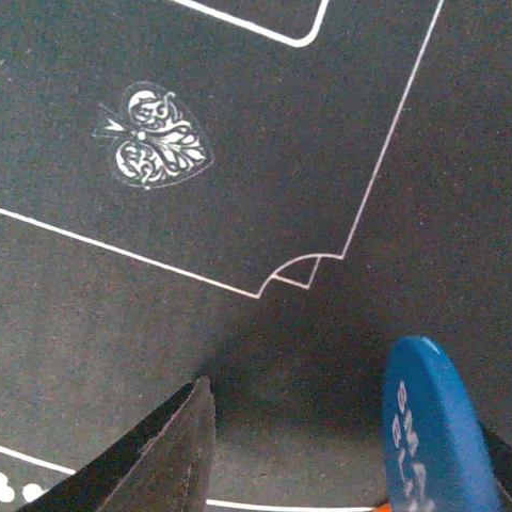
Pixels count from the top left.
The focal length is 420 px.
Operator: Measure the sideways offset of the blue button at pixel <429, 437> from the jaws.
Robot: Right 0.7 inches.
